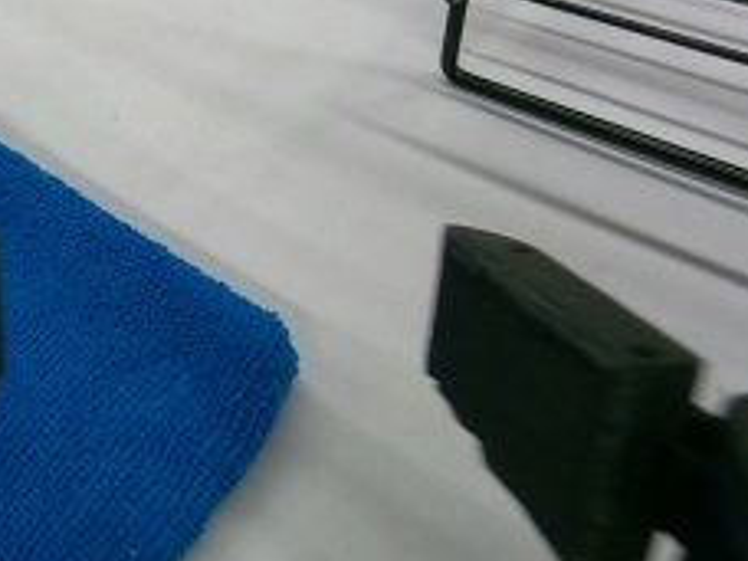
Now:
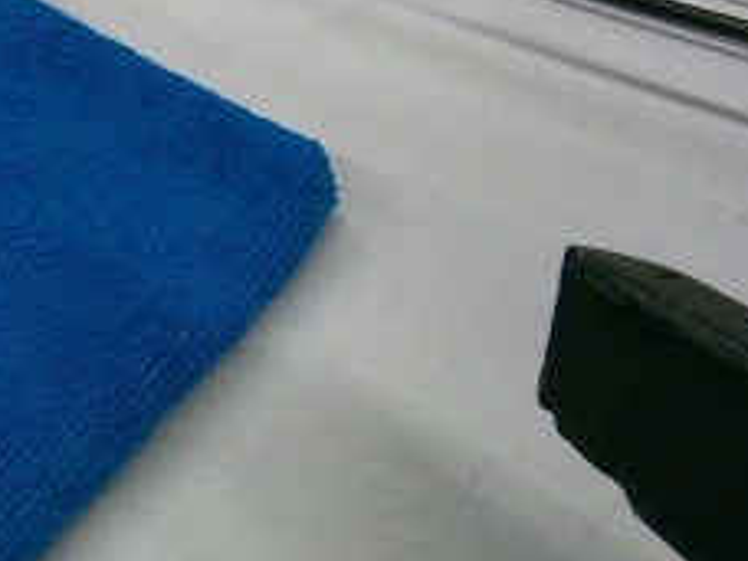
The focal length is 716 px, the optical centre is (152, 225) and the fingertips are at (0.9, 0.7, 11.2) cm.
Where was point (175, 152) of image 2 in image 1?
[123, 317]
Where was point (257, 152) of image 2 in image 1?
[211, 324]
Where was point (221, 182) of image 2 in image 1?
[173, 354]
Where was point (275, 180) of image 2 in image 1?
[232, 359]
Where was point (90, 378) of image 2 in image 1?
out of view
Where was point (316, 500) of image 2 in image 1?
out of view
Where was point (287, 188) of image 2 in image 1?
[243, 370]
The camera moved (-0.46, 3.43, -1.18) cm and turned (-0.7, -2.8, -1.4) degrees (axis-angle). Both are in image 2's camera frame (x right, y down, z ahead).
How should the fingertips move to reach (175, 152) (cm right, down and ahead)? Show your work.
In image 1: (123, 317)
Lens distortion: small
With the camera's turn undone = (123, 317) rotated by (0.7, 2.8, 1.4) degrees = (156, 308)
Shift in y = 308 − 152 = 156 px
Pixels from centre = 308 − 225 = 83 px
Depth = (focal length × move down − pixels from centre × move ahead) ÷ shift = (716 × 3.43 − 83 × (-1.18)) ÷ 156 = (2455.88 − (-97.94)) ÷ 156 = 2553.82 ÷ 156 = 16.4 cm
Right of the camera = (x − centre x) × depth ÷ focal length = (175 − 152) × 16.4 ÷ 716 = 0.5 cm
Down from the camera = (y − centre y) × depth ÷ focal length = (152 − 225) × 16.4 ÷ 716 = -1.7 cm
From the fingertips = (right, down, depth) − fingertips = (0.5, -1.7, 16.4) − (0.9, 0.7, 11.2) = (-0.4, -2.4, 5.2) cm
If I closed now, would that point be between the fingertips? no
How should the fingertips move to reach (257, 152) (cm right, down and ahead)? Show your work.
In image 1: (211, 324)
Lens distortion: small
With the camera's turn undone = (211, 324) rotated by (0.7, 2.8, 1.4) degrees = (244, 317)
Shift in y = 317 − 152 = 165 px
Pixels from centre = 317 − 225 = 92 px
Depth = (focal length × move down − pixels from centre × move ahead) ÷ shift = (716 × 3.43 − 92 × (-1.18)) ÷ 165 = (2455.88 − (-108.56)) ÷ 165 = 2564.44 ÷ 165 = 15.5 cm
Right of the camera = (x − centre x) × depth ÷ focal length = (257 − 152) × 15.5 ÷ 716 = 2.3 cm
Down from the camera = (y − centre y) × depth ÷ focal length = (152 − 225) × 15.5 ÷ 716 = -1.6 cm
From the fingertips = (right, down, depth) − fingertips = (2.3, -1.6, 15.5) − (0.9, 0.7, 11.2) = (1.4, -2.3, 4.3) cm
If I closed now, would that point be between the fingertips? no
